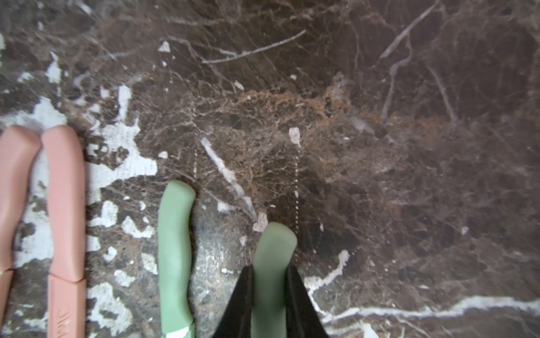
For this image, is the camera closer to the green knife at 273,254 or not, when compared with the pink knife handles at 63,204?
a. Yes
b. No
a.

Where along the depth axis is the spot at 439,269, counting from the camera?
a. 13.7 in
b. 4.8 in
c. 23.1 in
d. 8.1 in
b.

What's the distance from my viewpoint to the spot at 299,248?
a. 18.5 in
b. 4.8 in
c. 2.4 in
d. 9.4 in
b.

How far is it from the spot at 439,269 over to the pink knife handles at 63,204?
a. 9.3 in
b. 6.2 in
a.

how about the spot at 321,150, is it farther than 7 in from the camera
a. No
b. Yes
a.

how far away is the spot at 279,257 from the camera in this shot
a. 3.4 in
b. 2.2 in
a.

